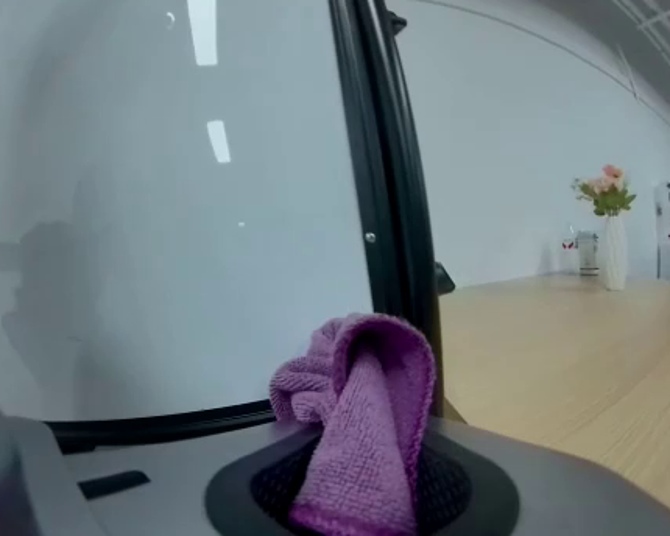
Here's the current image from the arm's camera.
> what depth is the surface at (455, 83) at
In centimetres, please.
That's 86.1 centimetres.
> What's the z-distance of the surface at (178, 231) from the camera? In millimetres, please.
About 120 millimetres.
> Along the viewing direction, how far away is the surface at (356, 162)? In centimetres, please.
It's roughly 13.2 centimetres from the lens.
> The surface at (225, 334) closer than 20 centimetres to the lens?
yes
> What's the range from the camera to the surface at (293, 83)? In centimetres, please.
Somewhere near 12.7 centimetres.
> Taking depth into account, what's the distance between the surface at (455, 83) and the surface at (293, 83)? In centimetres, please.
118.8 centimetres or so.
